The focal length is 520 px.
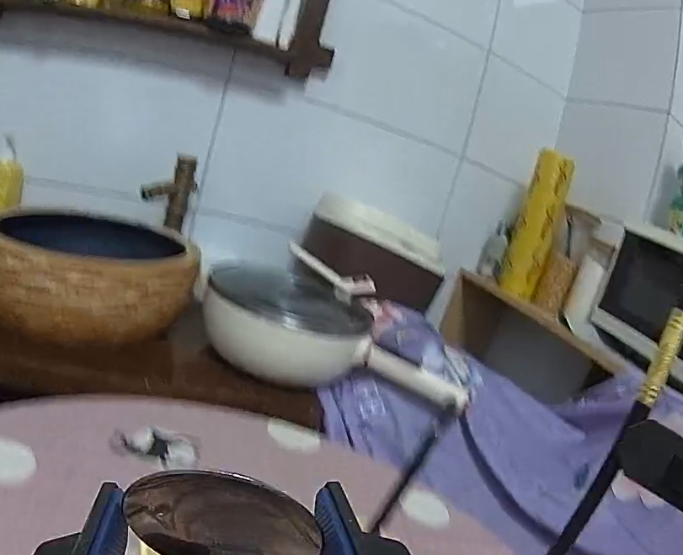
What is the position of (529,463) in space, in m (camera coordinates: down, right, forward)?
(0.286, 0.322, 0.778)

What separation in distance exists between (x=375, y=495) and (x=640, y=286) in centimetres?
73.5

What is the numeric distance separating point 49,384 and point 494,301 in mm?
1137

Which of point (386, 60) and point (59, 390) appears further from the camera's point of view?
point (386, 60)

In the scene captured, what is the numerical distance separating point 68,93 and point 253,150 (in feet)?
1.35

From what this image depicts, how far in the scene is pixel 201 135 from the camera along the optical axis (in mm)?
1038

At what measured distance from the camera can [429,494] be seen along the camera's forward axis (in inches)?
24.65

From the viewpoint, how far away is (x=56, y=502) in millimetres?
386

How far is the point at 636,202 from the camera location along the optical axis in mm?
1087

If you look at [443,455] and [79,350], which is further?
[443,455]

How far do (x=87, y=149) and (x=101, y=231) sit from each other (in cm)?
19.2

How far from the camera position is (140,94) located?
0.97 m

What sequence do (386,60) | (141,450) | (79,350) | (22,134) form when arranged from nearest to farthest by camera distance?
(141,450), (79,350), (22,134), (386,60)

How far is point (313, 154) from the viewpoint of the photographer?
3.733 ft

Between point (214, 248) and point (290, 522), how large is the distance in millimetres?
1053

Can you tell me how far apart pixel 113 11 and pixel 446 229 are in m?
0.92

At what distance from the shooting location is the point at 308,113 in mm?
1107

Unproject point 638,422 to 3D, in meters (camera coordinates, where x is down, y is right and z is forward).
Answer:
(0.040, 0.098, 0.142)

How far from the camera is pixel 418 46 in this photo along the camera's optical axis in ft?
3.77

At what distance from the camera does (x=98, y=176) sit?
38.61 inches

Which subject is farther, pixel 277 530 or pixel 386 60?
pixel 386 60

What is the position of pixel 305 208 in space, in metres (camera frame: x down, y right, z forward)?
(-0.156, -0.078, 1.168)

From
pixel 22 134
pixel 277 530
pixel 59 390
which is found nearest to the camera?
pixel 277 530
